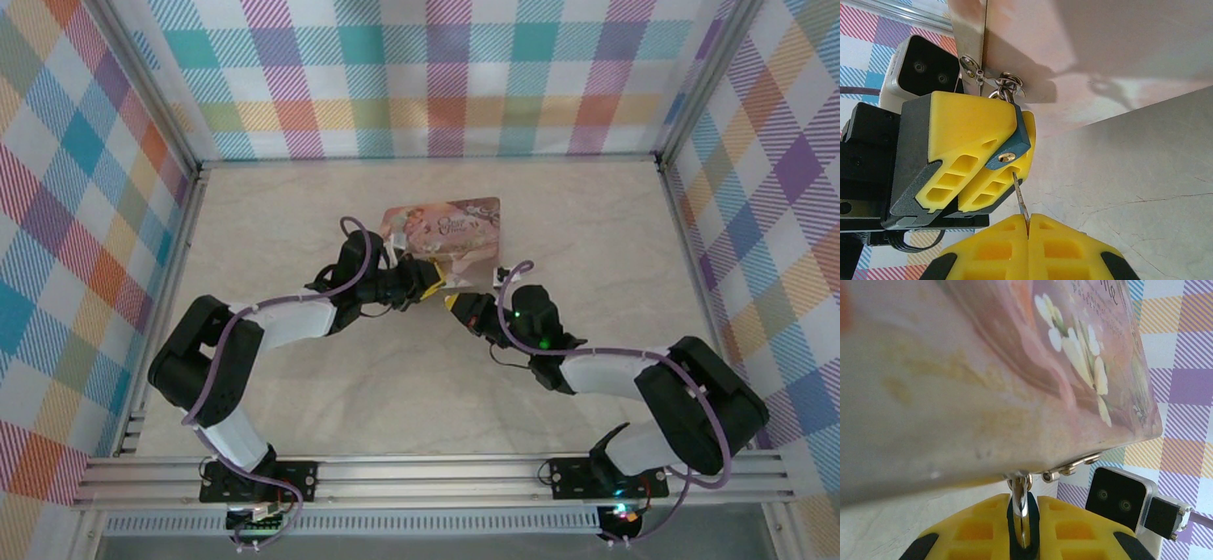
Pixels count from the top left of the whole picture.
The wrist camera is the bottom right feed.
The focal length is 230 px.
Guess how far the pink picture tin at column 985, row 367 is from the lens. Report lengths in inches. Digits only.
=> 2.3
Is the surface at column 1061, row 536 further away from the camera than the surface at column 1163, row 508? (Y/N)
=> N
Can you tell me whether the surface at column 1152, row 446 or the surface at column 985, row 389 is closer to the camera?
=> surface at column 985, row 389
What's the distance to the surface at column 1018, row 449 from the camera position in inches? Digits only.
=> 2.5
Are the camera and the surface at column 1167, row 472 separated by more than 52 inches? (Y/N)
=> N
